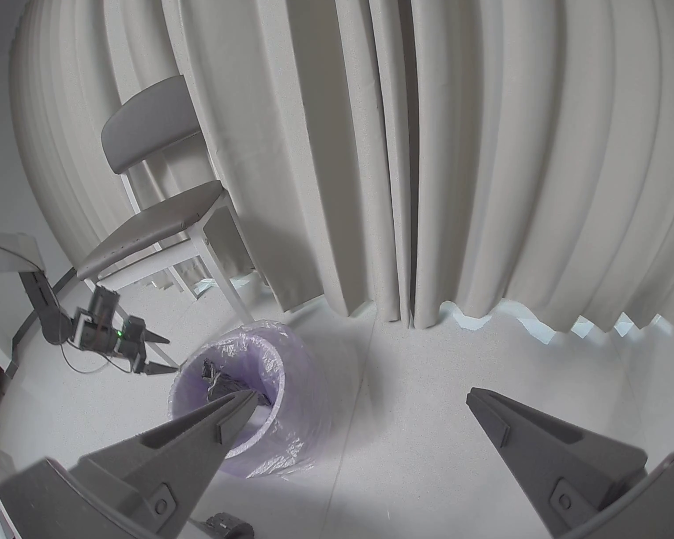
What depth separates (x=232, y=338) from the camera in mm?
413

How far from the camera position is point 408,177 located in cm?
36.7

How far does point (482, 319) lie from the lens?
601 millimetres

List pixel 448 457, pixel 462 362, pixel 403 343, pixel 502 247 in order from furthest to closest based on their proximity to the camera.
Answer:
pixel 403 343, pixel 462 362, pixel 502 247, pixel 448 457

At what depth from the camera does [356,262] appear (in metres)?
0.609

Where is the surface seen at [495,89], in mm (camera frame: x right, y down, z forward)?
(267, -320, 280)

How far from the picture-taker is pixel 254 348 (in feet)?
1.316

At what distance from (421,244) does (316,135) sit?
289 millimetres

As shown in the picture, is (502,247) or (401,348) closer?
(502,247)

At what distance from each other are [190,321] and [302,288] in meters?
0.512

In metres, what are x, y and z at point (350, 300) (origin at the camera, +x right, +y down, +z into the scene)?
(0.038, 0.088, 0.653)

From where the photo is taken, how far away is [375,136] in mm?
349

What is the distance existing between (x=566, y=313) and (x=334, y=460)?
2.268 feet

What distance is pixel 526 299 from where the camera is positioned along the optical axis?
53.8 cm

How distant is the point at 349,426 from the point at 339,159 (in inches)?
22.99

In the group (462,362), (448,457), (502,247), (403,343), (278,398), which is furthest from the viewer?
(403,343)

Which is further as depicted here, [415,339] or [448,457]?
[415,339]

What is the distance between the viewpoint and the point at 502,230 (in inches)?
16.46

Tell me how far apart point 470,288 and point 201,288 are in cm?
108.1

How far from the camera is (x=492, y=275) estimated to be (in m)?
0.487

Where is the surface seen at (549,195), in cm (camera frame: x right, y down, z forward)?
(45.2, -16.7, 35.7)

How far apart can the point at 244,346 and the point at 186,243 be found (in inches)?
9.79

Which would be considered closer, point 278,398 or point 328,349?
point 278,398
